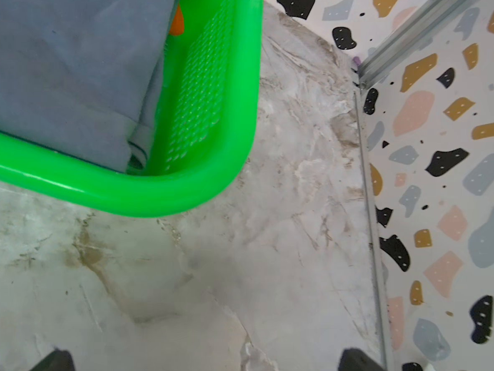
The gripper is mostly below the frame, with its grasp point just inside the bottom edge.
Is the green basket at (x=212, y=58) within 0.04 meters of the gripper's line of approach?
no

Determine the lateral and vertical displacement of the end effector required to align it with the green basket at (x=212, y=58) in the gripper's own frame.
right: 1 millimeter and up: 85 millimeters

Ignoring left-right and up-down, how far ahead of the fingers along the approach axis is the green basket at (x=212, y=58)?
~173 millimeters

